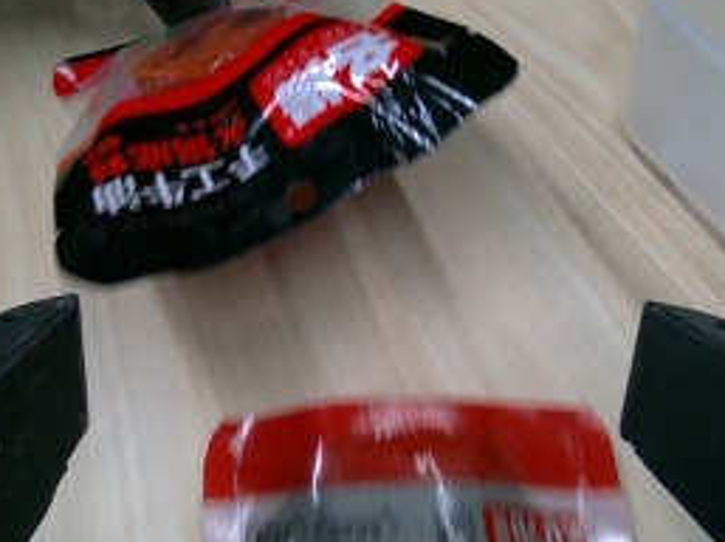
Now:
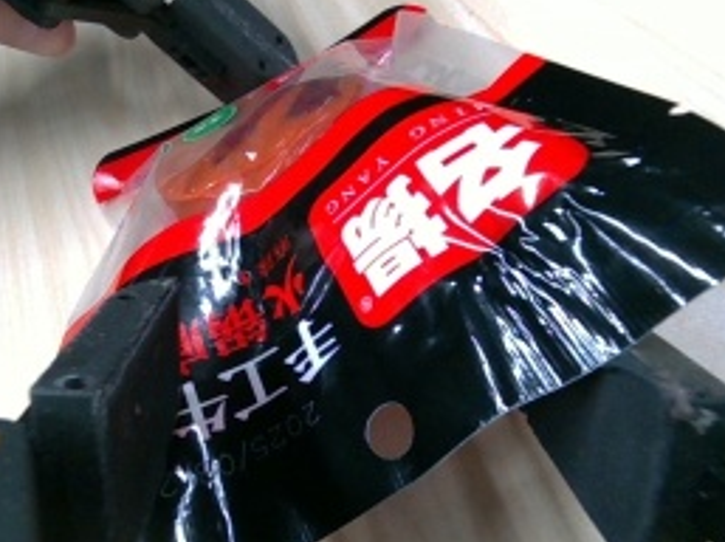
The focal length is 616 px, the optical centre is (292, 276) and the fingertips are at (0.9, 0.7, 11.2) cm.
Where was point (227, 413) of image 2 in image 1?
[184, 192]
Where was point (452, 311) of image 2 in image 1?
[346, 132]
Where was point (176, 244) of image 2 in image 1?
[145, 104]
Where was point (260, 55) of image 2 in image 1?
out of view
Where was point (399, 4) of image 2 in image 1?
out of view
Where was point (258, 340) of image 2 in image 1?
[209, 156]
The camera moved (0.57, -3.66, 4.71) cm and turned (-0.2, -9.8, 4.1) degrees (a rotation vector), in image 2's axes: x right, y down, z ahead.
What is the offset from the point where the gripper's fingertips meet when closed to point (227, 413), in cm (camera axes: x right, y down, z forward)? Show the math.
Same point in image 1: (184, 192)
Lens distortion: small
With the camera's turn undone = (184, 192) rotated by (0.2, 9.8, -4.1) degrees = (285, 195)
Disparity in y = 195 - 413 = -218 px
Pixels from centre = 195 - 276 = -81 px
Depth = (focal length · move down - pixels from centre · move ahead) / disparity = (616 · (-3.66) - (-81) · 4.71) / (-218) = (-2254.56 - (-381.51)) / (-218) = -1873.05 / (-218) = 8.6 cm
Right of the camera = (x - centre x) · depth / focal length = (227 - 292) · 8.6 / 616 = -0.9 cm
Down from the camera = (y - centre y) · depth / focal length = (413 - 276) · 8.6 / 616 = 1.9 cm
Offset = (right, down, depth) - fingertips = (-0.9, 1.9, 8.6) - (0.9, 0.7, 11.2) = (-1.8, 1.2, -2.6) cm
Between the fingers? maybe
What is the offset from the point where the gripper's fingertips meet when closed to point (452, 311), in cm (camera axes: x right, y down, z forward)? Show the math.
Same point in image 1: (346, 132)
Lens distortion: small
With the camera's turn undone = (346, 132) rotated by (0.2, 9.8, -4.1) degrees = (444, 118)
Disparity in y = 118 - 311 = -193 px
Pixels from centre = 118 - 276 = -158 px
Depth = (focal length · move down - pixels from centre · move ahead) / disparity = (616 · (-3.66) - (-158) · 4.71) / (-193) = (-2254.56 - (-744.18)) / (-193) = -1510.38 / (-193) = 7.8 cm
Right of the camera = (x - centre x) · depth / focal length = (452 - 292) · 7.8 / 616 = 2.0 cm
Down from the camera = (y - centre y) · depth / focal length = (311 - 276) · 7.8 / 616 = 0.4 cm
Offset = (right, down, depth) - fingertips = (2.0, 0.4, 7.8) - (0.9, 0.7, 11.2) = (1.1, -0.3, -3.4) cm
Between the fingers? maybe
